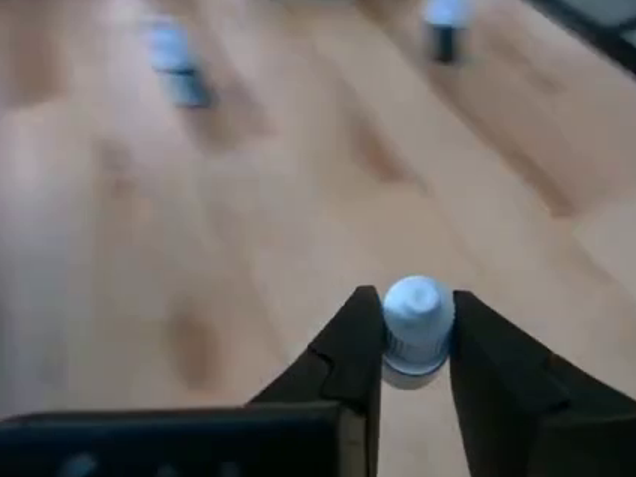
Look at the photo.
Could you check which is nearer to the camera, the small white-capped food coloring bottle at (417, 330) or point (102, 305)? the small white-capped food coloring bottle at (417, 330)
closer to camera: point (291, 183) or point (369, 345)? point (369, 345)
Point (39, 398) is less than 16 inches from camera, true? (Y/N) Y
camera to point (489, 335) distance pls about 3.1 inches
